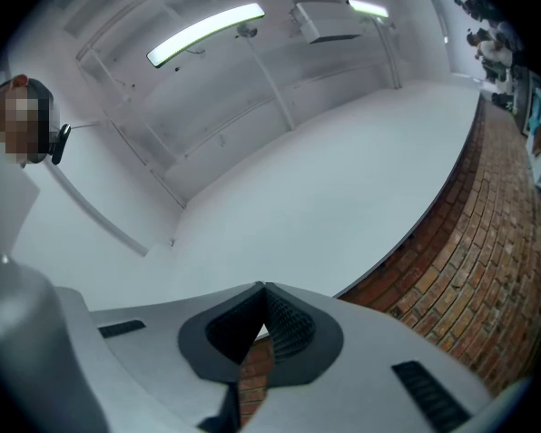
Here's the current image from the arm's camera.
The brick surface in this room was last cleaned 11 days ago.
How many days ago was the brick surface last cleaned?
The brick surface was last cleaned 11 days ago.
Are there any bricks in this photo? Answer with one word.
Yes
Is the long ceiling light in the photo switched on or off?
The long ceiling light is switched on.
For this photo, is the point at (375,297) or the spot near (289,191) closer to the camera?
The point at (375,297).
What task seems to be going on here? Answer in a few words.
No clear task is visible
